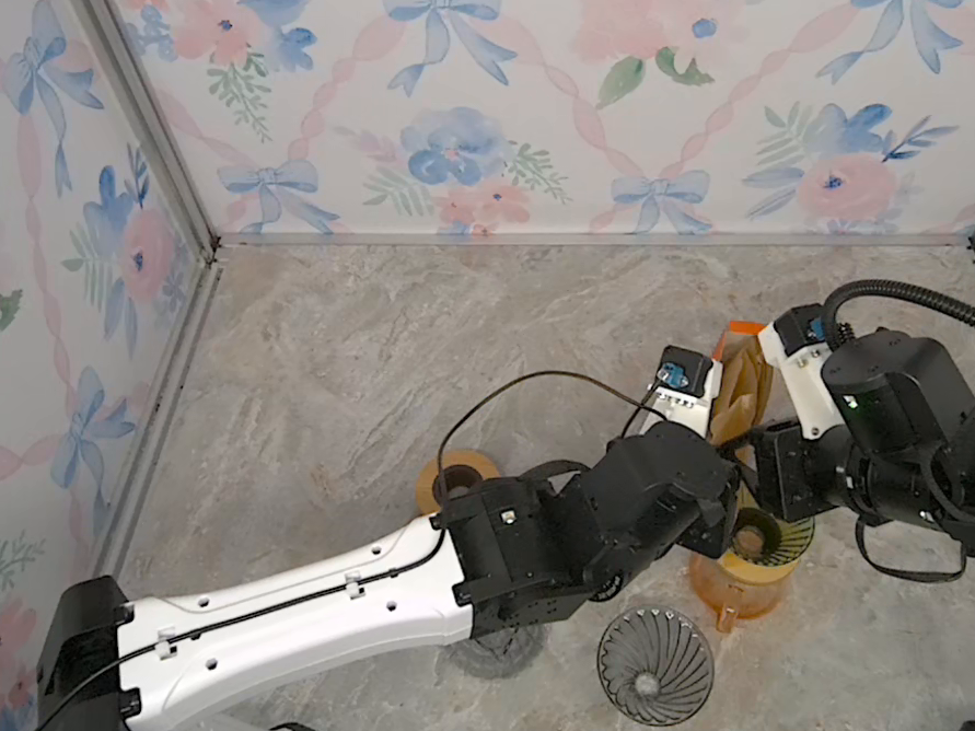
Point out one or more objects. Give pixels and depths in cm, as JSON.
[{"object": "clear glass dripper", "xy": [659, 669], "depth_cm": 82.3}]
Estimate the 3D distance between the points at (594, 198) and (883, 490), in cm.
78.5
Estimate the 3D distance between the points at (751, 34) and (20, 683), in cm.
110.5
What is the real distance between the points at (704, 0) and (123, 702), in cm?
92.3
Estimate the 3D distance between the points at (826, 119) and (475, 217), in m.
0.528
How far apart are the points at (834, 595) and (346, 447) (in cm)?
59.8
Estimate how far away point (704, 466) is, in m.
0.492
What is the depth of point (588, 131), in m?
1.149
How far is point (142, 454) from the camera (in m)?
1.051
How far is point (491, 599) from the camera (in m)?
0.454
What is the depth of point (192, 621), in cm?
42.7
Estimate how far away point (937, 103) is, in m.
1.111
